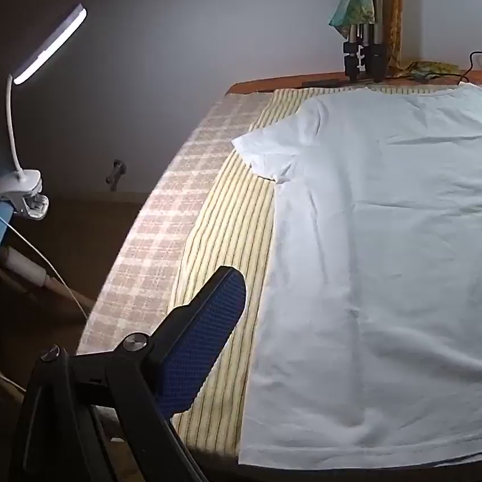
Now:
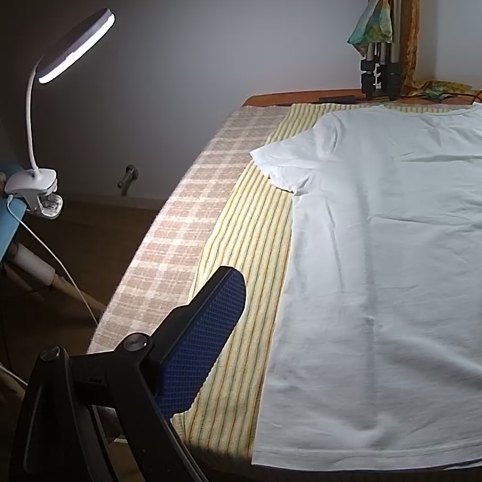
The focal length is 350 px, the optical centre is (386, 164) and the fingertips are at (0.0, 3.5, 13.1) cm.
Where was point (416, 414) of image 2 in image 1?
[405, 409]
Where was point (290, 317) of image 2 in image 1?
[273, 310]
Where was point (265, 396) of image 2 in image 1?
[250, 393]
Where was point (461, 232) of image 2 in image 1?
[448, 216]
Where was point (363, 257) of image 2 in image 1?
[346, 246]
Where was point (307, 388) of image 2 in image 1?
[292, 384]
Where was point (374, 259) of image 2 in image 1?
[358, 247]
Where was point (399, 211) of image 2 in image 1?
[384, 196]
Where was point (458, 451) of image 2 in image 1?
[449, 447]
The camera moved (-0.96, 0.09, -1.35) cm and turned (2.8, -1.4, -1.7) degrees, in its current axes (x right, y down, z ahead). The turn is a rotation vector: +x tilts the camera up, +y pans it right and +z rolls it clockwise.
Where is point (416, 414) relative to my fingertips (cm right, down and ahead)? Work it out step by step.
Same point in image 1: (405, 409)
Lens distortion: too large to triangulate
Depth: about 21.1 cm
Right of the camera: about 2.2 cm
Down from the camera: about 18.5 cm
From the fingertips = (right, down, depth) - fingertips = (2.2, 18.5, 21.1) - (0.0, 3.5, 13.1) = (2.2, 15.0, 8.0) cm
Between the fingers? no
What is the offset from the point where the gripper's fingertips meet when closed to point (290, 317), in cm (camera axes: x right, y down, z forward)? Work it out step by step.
Same point in image 1: (273, 310)
Lens distortion: too large to triangulate
Depth: about 28.5 cm
Right of the camera: about -8.6 cm
Down from the camera: about 13.7 cm
From the fingertips = (right, down, depth) - fingertips = (-8.6, 13.7, 28.5) - (0.0, 3.5, 13.1) = (-8.6, 10.2, 15.4) cm
Between the fingers? no
